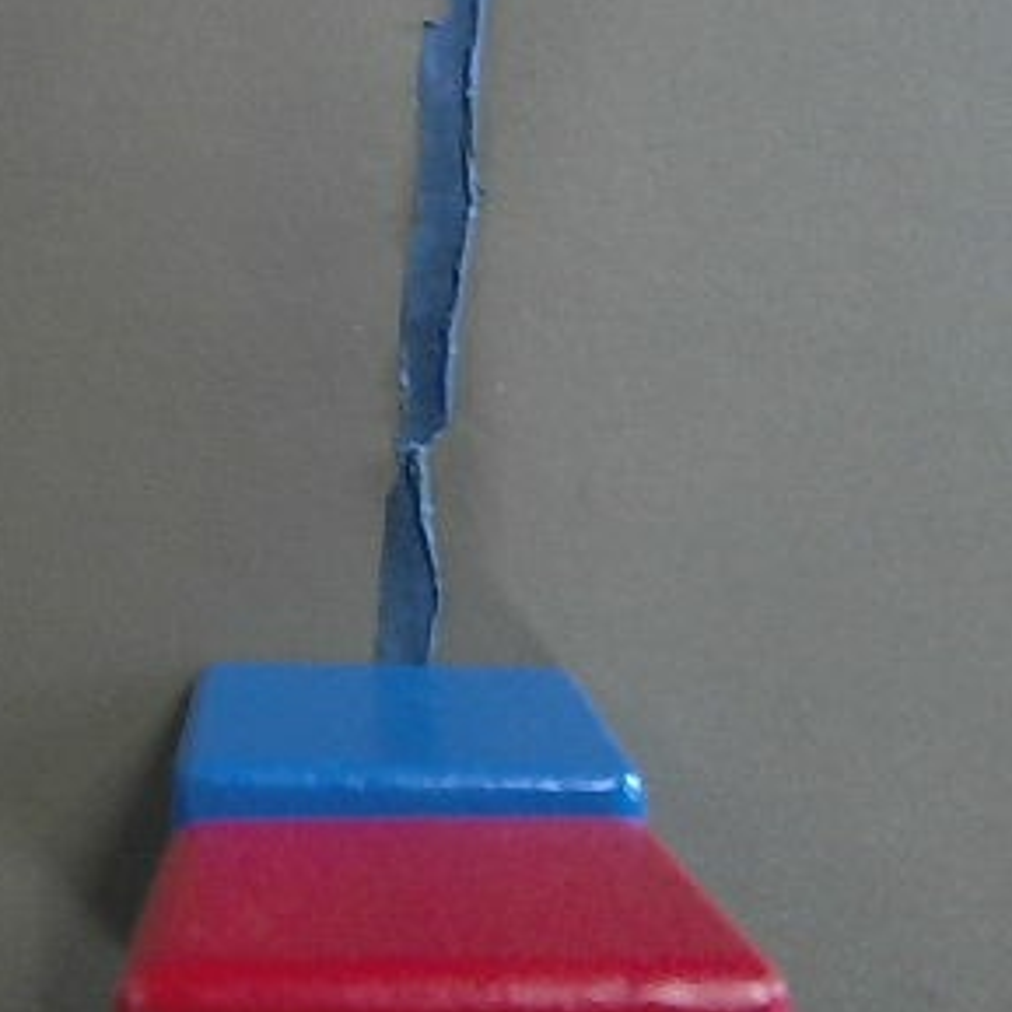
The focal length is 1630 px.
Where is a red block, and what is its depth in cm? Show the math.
Location: (393, 961)
Endpoints: (131, 964), (768, 964)
Span in the image = 768 - 131 = 637 px
Physical span ~ 5.1 cm
Depth = focal length * physical span / span in the image = 1630 * 5.1 / 637 = 13.1 cm
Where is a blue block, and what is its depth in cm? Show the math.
Location: (285, 740)
Endpoints: (182, 746), (613, 739)
Span in the image = sqrt((613 - 182)**2 + (746 - 739)**2) = 431 px
Physical span ~ 4.9 cm
Depth = focal length * physical span / span in the image = 1630 * 4.9 / 431 = 18.5 cm
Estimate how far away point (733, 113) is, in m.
0.22
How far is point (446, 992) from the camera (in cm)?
12.7
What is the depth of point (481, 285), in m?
0.22
